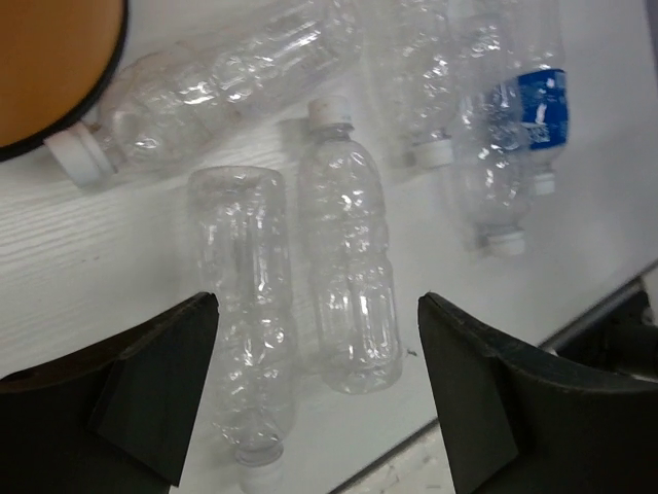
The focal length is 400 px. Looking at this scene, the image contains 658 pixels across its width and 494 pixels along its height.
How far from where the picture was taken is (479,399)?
85 mm

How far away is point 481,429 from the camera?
0.08 meters

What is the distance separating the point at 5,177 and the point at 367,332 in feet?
0.82

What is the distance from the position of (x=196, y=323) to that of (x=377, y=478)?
294mm

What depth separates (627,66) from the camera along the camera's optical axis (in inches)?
20.70

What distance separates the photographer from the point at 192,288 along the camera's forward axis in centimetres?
28.0

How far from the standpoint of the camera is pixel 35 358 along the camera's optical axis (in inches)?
9.42

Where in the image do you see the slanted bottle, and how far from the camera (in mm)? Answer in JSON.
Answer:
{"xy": [216, 82], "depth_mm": 261}

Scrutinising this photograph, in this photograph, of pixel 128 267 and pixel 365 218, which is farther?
pixel 365 218

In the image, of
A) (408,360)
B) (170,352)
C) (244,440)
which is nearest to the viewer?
(170,352)

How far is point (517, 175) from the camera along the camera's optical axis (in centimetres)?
40.8

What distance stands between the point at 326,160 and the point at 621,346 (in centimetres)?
43.2

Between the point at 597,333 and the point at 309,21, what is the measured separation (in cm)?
48.1

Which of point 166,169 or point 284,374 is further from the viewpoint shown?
point 284,374

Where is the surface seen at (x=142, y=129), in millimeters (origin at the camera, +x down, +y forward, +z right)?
(-74, 240, -114)

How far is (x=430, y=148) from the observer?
0.34m

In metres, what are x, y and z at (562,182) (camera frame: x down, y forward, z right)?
(-0.082, 0.466, 0.270)

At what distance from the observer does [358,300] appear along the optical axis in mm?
303
